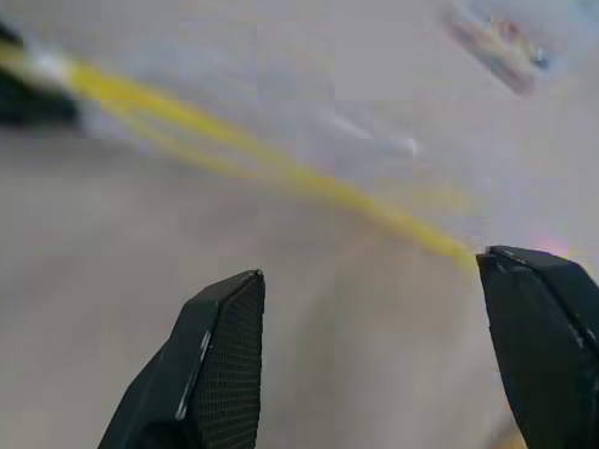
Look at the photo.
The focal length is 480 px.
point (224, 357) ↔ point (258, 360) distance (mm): 24
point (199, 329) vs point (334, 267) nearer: point (199, 329)
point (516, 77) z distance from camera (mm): 340
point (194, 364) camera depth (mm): 67
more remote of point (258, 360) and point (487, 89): point (487, 89)
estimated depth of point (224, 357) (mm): 75
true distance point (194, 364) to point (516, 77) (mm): 347
